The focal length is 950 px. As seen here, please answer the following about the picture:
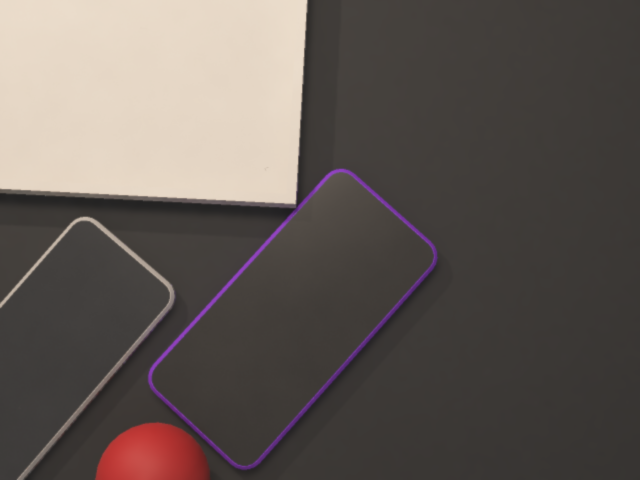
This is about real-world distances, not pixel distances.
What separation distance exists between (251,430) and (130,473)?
0.073 metres

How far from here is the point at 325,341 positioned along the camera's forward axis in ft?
1.651

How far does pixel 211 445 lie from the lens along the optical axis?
1.637 ft

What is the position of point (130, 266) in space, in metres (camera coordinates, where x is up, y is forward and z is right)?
(-0.014, 0.508, -0.102)

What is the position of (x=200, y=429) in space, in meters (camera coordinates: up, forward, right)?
(-0.100, 0.498, -0.063)

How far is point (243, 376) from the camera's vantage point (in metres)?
0.501

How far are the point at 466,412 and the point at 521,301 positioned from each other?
0.219ft

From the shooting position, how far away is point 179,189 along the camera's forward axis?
1.659ft

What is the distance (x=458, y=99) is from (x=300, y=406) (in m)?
0.189

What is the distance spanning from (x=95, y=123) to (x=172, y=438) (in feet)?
0.588

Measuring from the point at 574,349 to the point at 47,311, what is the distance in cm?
28.3

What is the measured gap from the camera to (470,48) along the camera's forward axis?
1.738ft

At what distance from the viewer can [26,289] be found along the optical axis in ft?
1.664

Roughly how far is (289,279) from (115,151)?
0.120m

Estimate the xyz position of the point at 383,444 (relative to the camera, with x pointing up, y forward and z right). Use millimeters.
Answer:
(-109, 505, 34)

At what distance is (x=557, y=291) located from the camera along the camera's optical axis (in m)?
0.514

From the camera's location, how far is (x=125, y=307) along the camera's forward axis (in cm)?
50.6

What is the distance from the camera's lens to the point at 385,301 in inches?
19.91
